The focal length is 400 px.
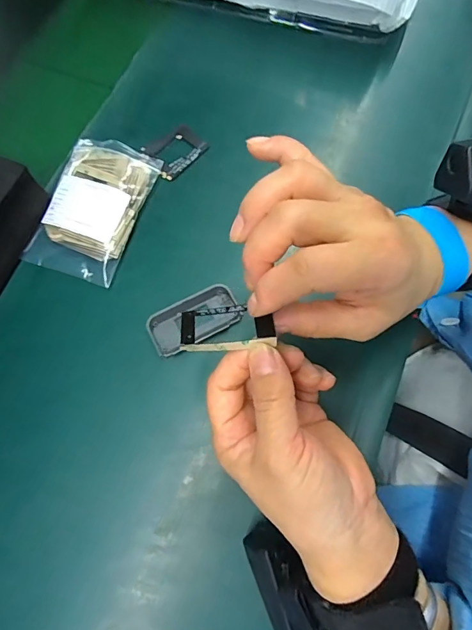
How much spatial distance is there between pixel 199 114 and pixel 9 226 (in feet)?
0.710

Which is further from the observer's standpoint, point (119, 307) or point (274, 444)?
point (119, 307)

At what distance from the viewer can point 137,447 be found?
1.009 feet

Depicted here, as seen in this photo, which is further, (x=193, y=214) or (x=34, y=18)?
(x=34, y=18)

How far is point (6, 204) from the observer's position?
0.319 metres

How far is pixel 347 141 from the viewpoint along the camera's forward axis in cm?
39.7

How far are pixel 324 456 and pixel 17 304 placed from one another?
279 millimetres

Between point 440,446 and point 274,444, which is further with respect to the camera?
point 440,446

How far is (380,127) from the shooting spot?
1.323ft

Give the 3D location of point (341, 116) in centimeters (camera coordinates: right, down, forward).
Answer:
(10.8, -20.3, 40.8)

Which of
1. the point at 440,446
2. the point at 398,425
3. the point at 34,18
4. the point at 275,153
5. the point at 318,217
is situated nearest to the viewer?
the point at 318,217

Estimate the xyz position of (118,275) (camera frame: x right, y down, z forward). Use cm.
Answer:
(-10.2, -3.4, 34.5)

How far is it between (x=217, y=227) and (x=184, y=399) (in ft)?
0.531

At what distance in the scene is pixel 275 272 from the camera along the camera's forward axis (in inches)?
7.79

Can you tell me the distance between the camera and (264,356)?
0.698ft

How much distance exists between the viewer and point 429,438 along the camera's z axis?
1.161ft

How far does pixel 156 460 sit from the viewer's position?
305mm

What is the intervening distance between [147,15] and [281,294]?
1.458 feet

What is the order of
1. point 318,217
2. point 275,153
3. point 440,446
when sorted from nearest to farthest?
point 318,217 < point 275,153 < point 440,446

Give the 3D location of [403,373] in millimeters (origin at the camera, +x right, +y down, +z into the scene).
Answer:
(189, 66, 447)

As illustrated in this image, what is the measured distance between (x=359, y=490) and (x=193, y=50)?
461 mm

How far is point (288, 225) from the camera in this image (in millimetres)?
192

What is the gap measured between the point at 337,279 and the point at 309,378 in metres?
0.070
